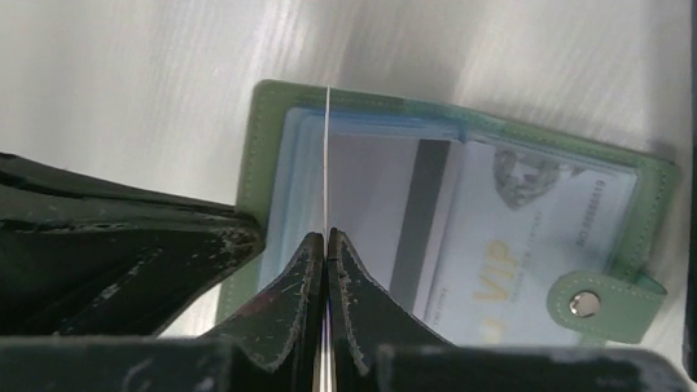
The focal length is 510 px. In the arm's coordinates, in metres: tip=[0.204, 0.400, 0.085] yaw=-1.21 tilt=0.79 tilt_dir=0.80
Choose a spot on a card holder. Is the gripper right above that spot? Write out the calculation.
Card holder: at (606, 299)
Where the gripper would land: (381, 206)
Offset right in the picture ≈ 0.079 m
Offset up in the picture ≈ -0.025 m
Picture right, in the arm's axes = (cos(yaw), sin(yaw)) = (cos(-1.21), sin(-1.21)) = (0.353, -0.936)
Picture up, in the arm's axes = (-sin(yaw), cos(yaw)) = (0.936, 0.353)
Move = offset right * picture right + offset up * picture up = 0.079 * (0.353, -0.936) + (-0.025) * (0.936, 0.353) = (0.004, -0.083) m
Target = tip + move = (0.204, 0.400) + (0.004, -0.083) = (0.208, 0.317) m
Distance to move = sqrt(0.004^2 + (-0.083)^2) = 0.083 m
Lined up (within 0.02 m)? 0.083 >= 0.02, so no
